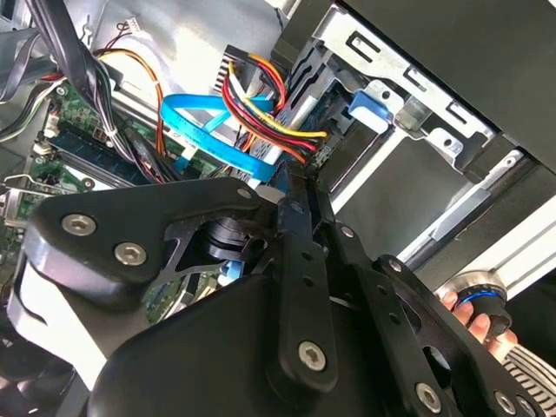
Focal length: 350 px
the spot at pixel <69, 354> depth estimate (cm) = 7
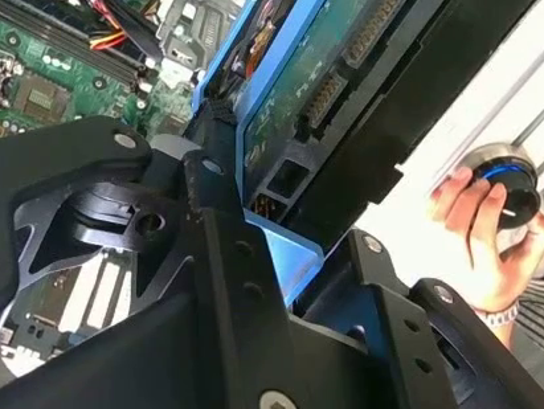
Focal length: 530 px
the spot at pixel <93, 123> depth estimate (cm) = 10
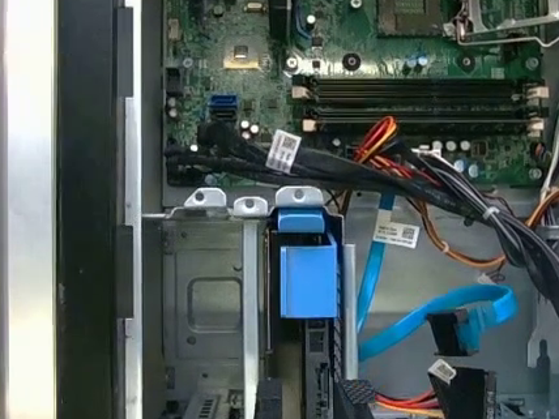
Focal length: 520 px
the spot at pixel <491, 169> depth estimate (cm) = 34
